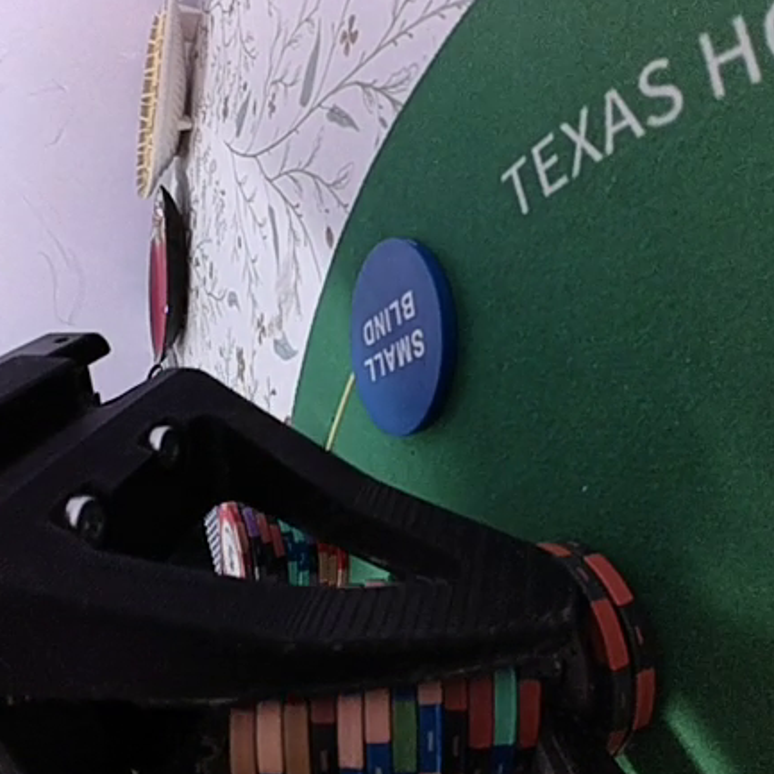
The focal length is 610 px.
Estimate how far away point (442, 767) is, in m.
0.068
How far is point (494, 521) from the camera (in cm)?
12.1
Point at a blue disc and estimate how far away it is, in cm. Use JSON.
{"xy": [403, 324], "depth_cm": 14.2}
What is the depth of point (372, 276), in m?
0.155
